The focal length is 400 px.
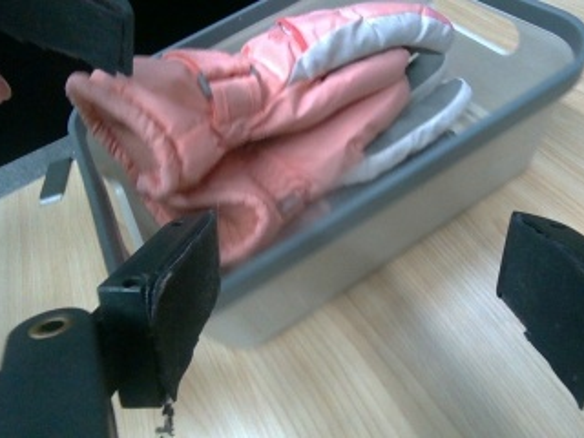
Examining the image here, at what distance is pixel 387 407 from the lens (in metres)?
0.200

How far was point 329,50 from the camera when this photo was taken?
18.4 cm

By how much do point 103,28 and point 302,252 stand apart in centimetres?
10.4

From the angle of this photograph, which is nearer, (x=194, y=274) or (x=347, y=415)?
(x=194, y=274)

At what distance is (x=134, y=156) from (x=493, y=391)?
201 mm

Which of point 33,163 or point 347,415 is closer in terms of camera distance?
point 347,415

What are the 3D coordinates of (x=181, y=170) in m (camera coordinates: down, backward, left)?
(-0.019, -0.155, 0.042)

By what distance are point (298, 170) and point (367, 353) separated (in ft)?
0.353

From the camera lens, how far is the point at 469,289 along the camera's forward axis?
0.222 m

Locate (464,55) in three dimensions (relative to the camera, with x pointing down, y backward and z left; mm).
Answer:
(-117, -275, -124)

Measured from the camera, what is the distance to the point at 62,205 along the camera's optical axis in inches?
13.58

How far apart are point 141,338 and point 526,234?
7.9 centimetres

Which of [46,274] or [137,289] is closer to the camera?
[137,289]

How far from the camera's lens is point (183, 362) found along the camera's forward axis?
3.06 inches

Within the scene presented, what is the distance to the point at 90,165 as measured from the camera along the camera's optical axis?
9.01 inches

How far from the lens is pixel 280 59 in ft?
0.588

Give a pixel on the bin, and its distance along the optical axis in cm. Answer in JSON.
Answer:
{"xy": [444, 172], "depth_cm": 17.9}

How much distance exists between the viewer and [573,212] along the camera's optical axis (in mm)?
230
